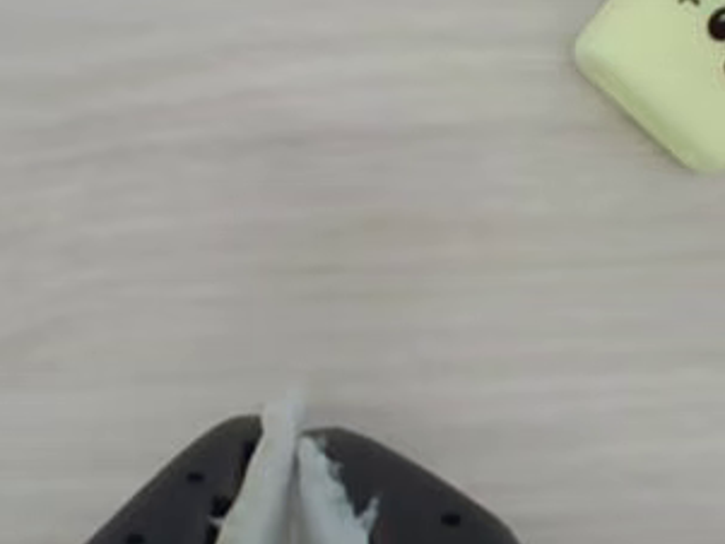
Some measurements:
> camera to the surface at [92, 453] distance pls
11.9 centimetres
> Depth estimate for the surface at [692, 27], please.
11.9 centimetres
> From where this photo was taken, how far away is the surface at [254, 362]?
12.1 centimetres
